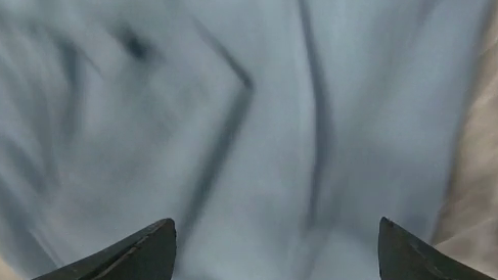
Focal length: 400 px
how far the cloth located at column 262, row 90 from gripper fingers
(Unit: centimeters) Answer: 6.7 cm
